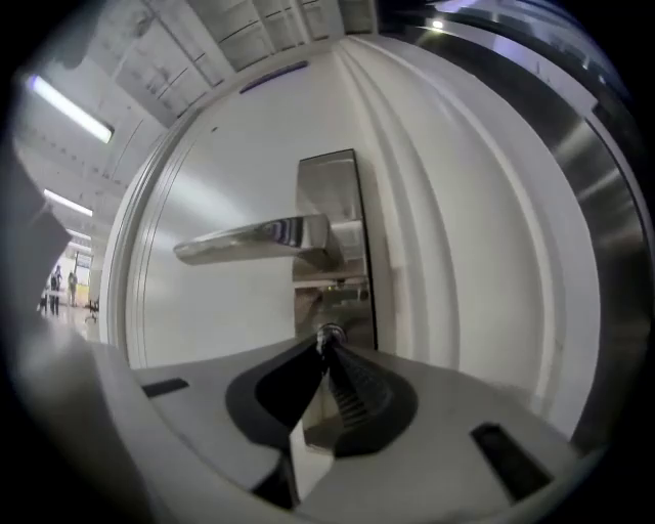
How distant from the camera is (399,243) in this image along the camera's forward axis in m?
0.10

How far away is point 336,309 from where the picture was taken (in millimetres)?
119

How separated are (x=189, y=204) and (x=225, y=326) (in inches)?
10.12

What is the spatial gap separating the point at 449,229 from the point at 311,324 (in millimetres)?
126

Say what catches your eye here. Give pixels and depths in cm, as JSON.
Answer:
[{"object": "key", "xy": [329, 334], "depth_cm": 11.9}]

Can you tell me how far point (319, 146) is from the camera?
0.18 metres

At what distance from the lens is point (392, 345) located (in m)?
0.11

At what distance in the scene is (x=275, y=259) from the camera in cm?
15.7

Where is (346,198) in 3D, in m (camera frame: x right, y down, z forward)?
(0.019, -0.059, 0.142)

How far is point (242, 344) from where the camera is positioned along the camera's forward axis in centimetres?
14.6

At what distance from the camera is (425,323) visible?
0.08 m

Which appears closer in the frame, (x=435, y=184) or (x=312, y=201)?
(x=435, y=184)

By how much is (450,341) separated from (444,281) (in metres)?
0.04

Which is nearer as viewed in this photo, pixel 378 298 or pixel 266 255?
pixel 266 255

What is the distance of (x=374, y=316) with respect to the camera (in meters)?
0.11

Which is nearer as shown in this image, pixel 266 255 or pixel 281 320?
pixel 266 255

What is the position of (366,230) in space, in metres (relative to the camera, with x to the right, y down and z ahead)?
(0.037, -0.026, 0.135)

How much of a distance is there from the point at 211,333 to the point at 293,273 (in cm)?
14.5
